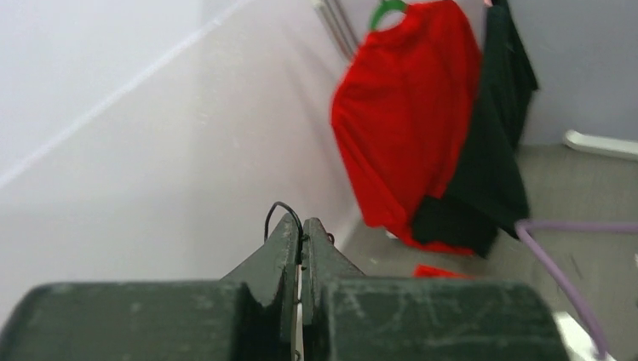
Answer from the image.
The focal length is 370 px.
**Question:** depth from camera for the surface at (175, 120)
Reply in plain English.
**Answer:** Close to 65.0 cm.

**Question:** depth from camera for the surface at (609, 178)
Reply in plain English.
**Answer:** Close to 71.5 cm.

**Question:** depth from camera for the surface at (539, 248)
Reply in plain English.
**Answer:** Close to 65.5 cm.

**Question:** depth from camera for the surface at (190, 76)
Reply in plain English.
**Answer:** Close to 66.7 cm.

